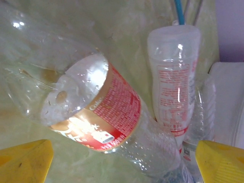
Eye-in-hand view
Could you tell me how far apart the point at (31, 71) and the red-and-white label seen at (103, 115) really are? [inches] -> They're about 2.6 in apart.
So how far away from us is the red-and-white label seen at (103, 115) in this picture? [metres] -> Looks like 0.094 m.
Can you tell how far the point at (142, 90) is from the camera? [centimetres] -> I'd say 20.6 cm.
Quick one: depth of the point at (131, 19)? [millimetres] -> Its depth is about 173 mm.
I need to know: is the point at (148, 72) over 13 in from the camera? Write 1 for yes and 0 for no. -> 0
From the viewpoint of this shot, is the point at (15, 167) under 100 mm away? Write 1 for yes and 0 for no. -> 1
